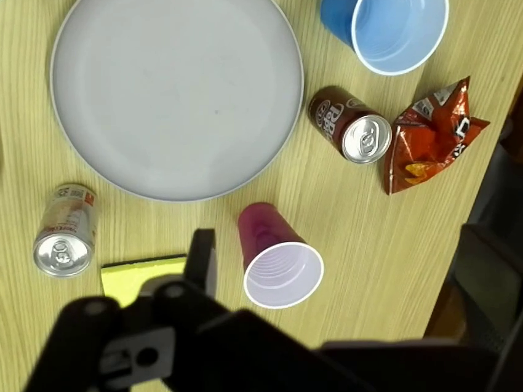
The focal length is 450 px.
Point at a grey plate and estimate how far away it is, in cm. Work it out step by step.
Pixel: (176, 73)
Edges: (51, 89), (303, 89)
Span in the image = 303 − 51 = 252 px
Real span ≈ 26.8 cm
Distance = focal length × real span ÷ span in the image = 450 × 26.8 ÷ 252 = 47.9 cm
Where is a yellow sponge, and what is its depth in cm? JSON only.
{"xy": [123, 276], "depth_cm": 57.6}
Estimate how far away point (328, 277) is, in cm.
67.9
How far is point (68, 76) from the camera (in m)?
0.453
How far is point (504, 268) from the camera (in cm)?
13.2
